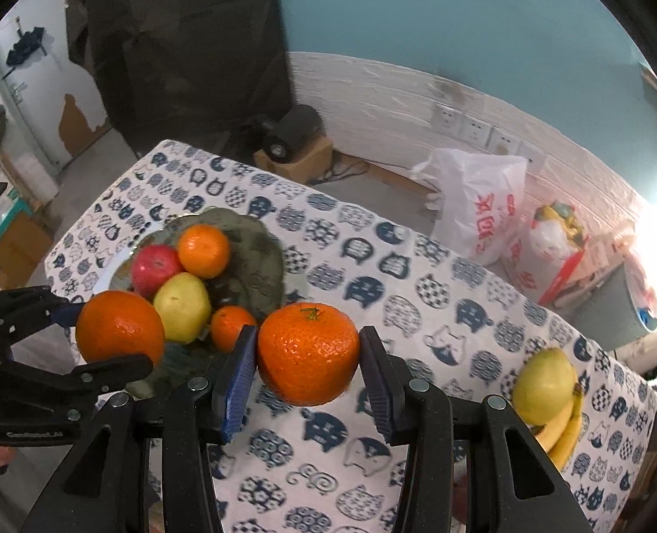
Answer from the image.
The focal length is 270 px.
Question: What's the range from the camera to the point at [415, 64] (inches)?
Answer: 21.7 inches

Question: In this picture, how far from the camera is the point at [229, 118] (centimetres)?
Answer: 70.1 centimetres

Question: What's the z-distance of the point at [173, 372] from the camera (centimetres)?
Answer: 25.6 centimetres

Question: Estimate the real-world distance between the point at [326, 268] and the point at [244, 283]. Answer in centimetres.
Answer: 10.3 centimetres

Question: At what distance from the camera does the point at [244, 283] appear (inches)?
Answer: 12.6 inches

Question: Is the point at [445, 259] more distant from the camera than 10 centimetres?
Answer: yes

